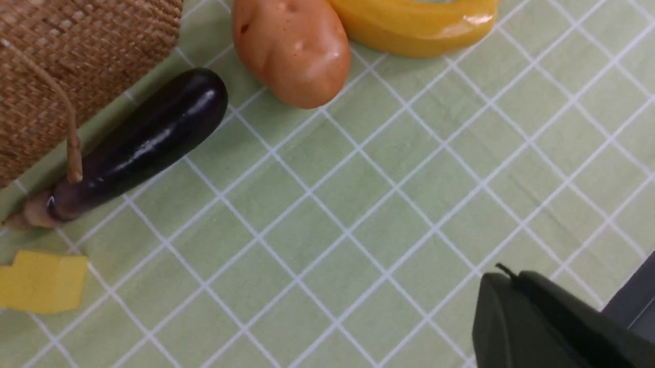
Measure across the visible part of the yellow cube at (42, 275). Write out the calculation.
Actual size ≈ 3.6 cm
Edges: (39, 313), (45, 252)
Size in pixels = √((45 - 39)² + (313 - 252)²) = 61 px
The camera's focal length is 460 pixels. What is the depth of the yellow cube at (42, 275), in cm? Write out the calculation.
Depth = focal length × actual size / size in pixels = 460 × 3.6 / 61 = 27.1 cm
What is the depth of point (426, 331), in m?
0.31
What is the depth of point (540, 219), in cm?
32.8
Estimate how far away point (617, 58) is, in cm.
35.8
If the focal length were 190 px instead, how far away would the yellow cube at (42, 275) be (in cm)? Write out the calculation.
Depth = focal length × actual size / size in pixels = 190 × 3.6 / 61 = 11.2 cm
